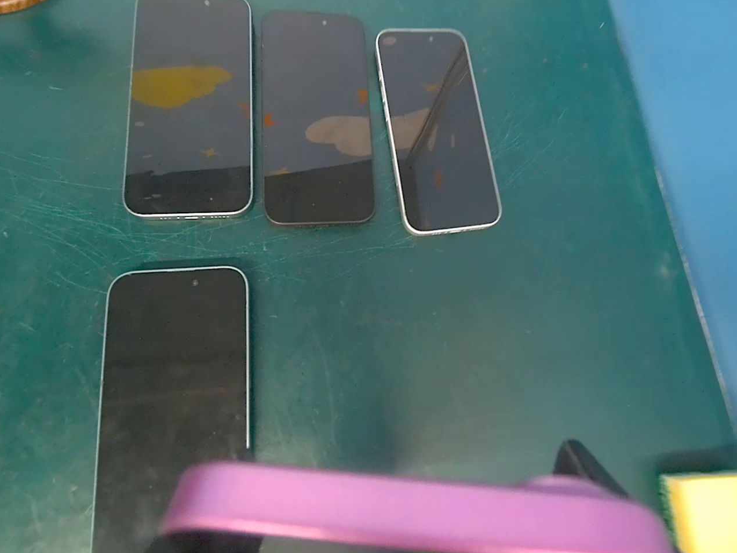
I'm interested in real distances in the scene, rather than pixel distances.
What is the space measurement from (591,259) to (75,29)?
1.235 feet

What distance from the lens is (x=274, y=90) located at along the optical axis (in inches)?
10.12

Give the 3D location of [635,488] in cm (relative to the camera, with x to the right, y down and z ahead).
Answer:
(17.2, 12.6, 24.9)

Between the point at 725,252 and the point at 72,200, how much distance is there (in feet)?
1.479

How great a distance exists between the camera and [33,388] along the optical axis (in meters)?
0.217

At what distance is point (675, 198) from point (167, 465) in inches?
15.40

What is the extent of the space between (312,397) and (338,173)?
0.130m

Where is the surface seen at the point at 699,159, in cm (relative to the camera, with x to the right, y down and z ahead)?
(27.4, -9.0, 29.7)

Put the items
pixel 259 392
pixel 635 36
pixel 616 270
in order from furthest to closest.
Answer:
1. pixel 635 36
2. pixel 616 270
3. pixel 259 392

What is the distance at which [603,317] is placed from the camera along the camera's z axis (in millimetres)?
267

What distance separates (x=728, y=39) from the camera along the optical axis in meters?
0.275

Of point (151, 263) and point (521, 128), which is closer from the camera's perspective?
point (151, 263)

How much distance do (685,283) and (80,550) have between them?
40.4 cm

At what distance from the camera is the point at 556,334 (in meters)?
0.260

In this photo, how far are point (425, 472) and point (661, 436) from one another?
166 millimetres

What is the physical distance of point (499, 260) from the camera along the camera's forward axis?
10.40 inches

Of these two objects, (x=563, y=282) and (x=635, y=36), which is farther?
(x=635, y=36)

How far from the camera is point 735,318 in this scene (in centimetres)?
27.7

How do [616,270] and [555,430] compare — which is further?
[616,270]

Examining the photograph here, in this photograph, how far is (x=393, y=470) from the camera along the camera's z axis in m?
0.232

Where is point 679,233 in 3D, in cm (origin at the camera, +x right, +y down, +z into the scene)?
(24.9, -3.2, 29.2)

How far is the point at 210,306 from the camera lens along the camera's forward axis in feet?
0.747

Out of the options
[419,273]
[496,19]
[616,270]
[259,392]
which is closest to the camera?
[259,392]
